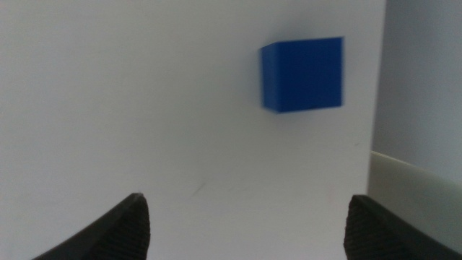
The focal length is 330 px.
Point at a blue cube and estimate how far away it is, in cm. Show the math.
Location: (300, 62)
Edges: (300, 41), (305, 109)
Apparent span = √((305 − 300)² + (109 − 41)²) = 68 px
True span ≈ 4.8 cm
Distance from the camera = focal length × true span ÷ apparent span = 330 × 4.8 ÷ 68 = 23.3 cm
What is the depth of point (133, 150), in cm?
27.3
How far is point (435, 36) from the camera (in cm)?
37.9
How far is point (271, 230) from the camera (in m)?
0.306
